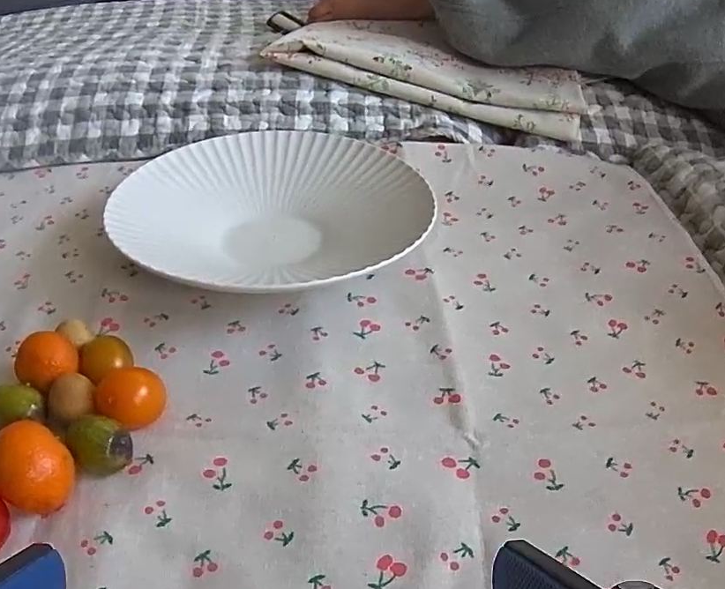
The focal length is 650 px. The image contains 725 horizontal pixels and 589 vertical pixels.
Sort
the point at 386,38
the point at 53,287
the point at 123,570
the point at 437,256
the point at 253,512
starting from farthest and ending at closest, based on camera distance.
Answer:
the point at 386,38 → the point at 437,256 → the point at 53,287 → the point at 253,512 → the point at 123,570

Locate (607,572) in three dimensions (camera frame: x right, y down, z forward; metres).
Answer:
(0.110, 0.116, 0.254)

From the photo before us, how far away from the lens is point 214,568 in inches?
9.93

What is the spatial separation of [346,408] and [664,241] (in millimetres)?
281

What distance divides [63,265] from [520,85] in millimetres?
448

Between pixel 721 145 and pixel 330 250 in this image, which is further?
pixel 721 145

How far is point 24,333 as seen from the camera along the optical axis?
0.367 metres

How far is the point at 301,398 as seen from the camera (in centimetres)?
33.2

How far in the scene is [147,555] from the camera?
0.830ft

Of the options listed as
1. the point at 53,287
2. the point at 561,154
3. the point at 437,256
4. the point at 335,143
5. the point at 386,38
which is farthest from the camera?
the point at 386,38

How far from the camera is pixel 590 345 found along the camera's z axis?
379 mm

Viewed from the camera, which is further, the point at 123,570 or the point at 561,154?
the point at 561,154

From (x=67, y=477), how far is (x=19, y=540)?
3.8 cm

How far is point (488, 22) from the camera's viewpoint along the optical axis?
2.055 feet

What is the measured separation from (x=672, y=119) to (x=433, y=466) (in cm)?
50.1

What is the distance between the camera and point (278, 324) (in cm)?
38.7

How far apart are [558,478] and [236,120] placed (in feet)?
1.356

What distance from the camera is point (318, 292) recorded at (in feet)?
1.352

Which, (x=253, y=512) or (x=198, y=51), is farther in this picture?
(x=198, y=51)

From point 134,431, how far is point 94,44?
0.572 metres

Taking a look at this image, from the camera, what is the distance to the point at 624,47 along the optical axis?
22.47 inches

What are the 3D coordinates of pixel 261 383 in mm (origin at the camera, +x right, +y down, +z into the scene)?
(-53, 47, 342)

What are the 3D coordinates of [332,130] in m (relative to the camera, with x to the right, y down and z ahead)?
(-0.024, -0.144, 0.565)
